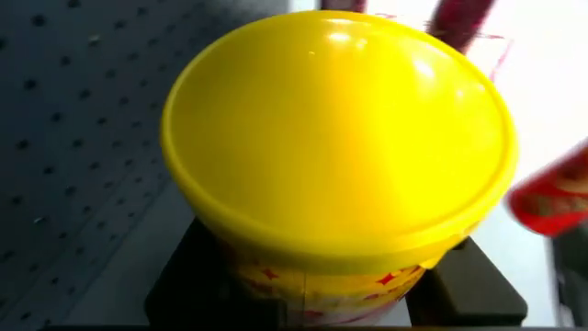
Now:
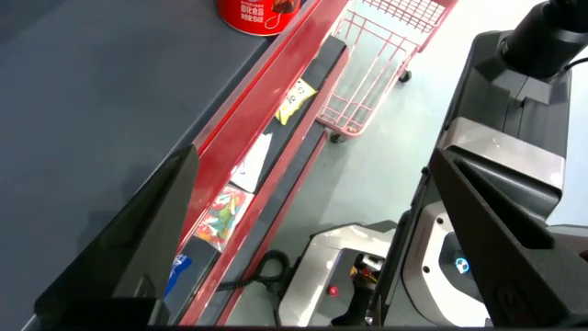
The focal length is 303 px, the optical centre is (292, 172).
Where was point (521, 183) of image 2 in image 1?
out of view
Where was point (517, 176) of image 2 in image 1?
out of view
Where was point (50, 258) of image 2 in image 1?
out of view
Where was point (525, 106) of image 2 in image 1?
out of view
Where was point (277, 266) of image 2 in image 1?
out of view
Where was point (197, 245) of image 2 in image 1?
out of view
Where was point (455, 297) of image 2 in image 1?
out of view
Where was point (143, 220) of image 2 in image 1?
on the gripper
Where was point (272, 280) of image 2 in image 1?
out of view
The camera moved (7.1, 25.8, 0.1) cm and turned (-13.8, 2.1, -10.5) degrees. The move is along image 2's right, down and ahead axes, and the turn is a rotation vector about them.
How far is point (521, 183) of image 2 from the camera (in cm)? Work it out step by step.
In image 1: out of view, so can't triangulate
Depth ≈ 36.3 cm
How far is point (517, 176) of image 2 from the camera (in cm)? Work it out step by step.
In image 1: out of view, so can't triangulate
Depth ≈ 36.6 cm
